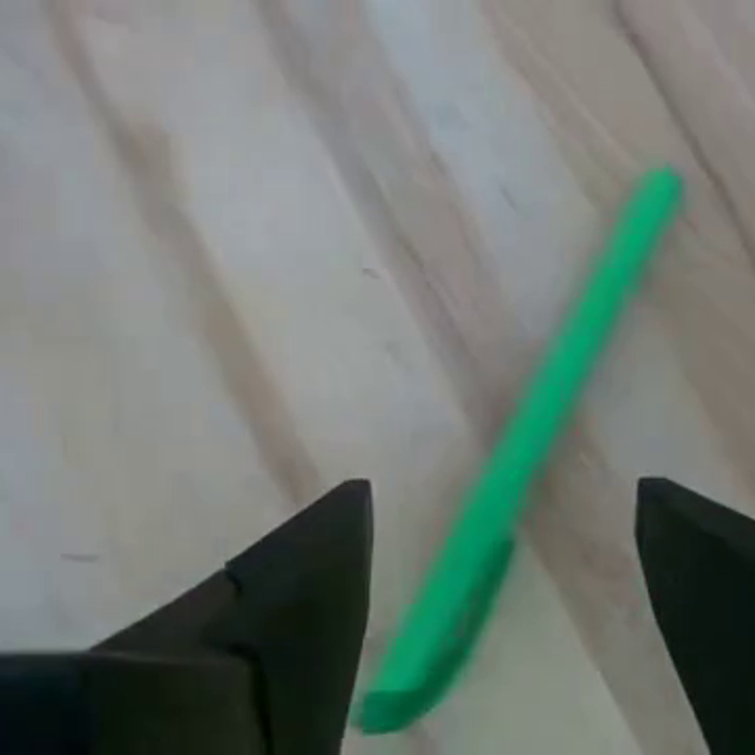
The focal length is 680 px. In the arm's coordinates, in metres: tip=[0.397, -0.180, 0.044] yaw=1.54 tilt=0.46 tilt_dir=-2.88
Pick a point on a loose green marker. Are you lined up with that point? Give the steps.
Loose green marker: at (533, 439)
Spot straight below the gripper: (508, 487)
Error right in the picture: about 0.006 m
Error up in the picture: about 0.011 m
Picture right, in the arm's axes = (cos(yaw), sin(yaw)) = (cos(1.54), sin(1.54)) = (0.031, 1.000)
Picture up, in the arm's axes = (-sin(yaw), cos(yaw)) = (-1.000, 0.031)
Move = error right * picture right + error up * picture up = 0.006 * (0.031, 1.000) + 0.011 * (-1.000, 0.031) = (-0.011, 0.006) m
Target = tip + move = (0.397, -0.180) + (-0.011, 0.006) = (0.386, -0.174) m
Length of the move = sqrt((-0.011)^2 + 0.006^2) = 0.013 m
Lined up (within 0.02 m)? 0.013 < 0.02, so yes
